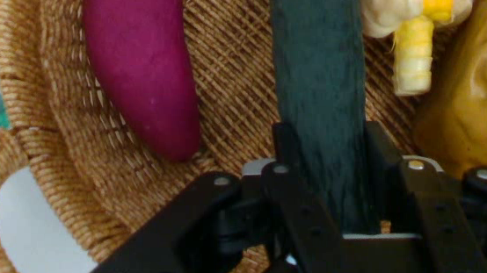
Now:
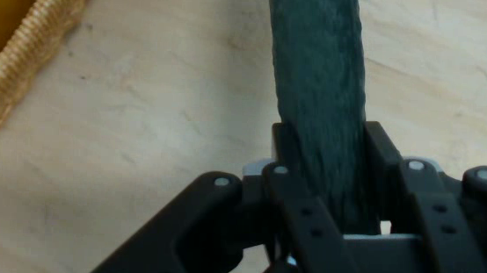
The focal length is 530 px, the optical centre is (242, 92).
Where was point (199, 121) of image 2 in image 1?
out of view
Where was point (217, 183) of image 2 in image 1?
on the gripper
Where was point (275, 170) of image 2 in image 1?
on the gripper
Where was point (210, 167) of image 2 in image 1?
out of view
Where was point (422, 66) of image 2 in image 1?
out of view
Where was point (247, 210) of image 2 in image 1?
moved
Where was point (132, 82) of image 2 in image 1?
out of view
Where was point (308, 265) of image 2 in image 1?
on the gripper
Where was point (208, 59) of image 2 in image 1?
out of view
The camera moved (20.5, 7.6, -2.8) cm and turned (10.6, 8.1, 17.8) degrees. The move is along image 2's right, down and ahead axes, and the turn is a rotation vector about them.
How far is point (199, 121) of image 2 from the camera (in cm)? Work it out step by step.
Same point in image 1: out of view, so can't triangulate
Depth ≈ 28.8 cm
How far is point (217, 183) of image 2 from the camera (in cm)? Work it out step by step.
Same point in image 1: it moves with the camera, so can't triangulate
Depth ≈ 14.4 cm
